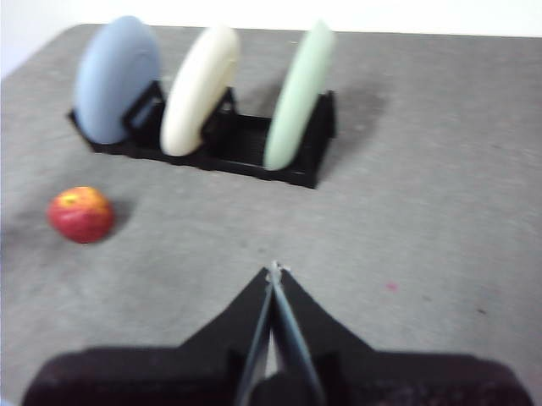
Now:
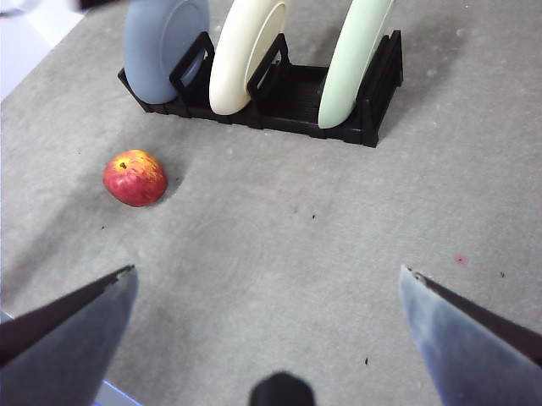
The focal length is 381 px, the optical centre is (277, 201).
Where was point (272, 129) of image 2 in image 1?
[220, 171]
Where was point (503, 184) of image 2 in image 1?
[422, 221]
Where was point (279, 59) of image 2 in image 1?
[227, 109]
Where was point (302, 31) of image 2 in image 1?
[248, 86]
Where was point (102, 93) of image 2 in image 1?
[45, 132]
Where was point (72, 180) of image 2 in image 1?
[9, 218]
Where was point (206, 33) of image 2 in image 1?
[155, 82]
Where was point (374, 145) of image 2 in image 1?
[314, 187]
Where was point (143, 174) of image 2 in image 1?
[91, 211]
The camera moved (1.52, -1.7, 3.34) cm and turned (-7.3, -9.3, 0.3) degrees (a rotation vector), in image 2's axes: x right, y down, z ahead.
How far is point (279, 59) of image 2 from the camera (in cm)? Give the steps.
In image 1: (227, 109)
Lens distortion: small
With the camera's turn undone = (227, 109) rotated by (7.3, 9.3, -0.3) degrees = (288, 57)
Disparity in x = 288 - 279 = 9 px, too small to triangulate
Depth: about 57.3 cm
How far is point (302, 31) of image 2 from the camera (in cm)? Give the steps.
In image 1: (248, 86)
Lens distortion: small
With the camera's turn undone = (248, 86) rotated by (7.3, 9.3, -0.3) degrees = (309, 30)
Disparity in x = 309 - 302 = 7 px, too small to triangulate
Depth: about 63.9 cm
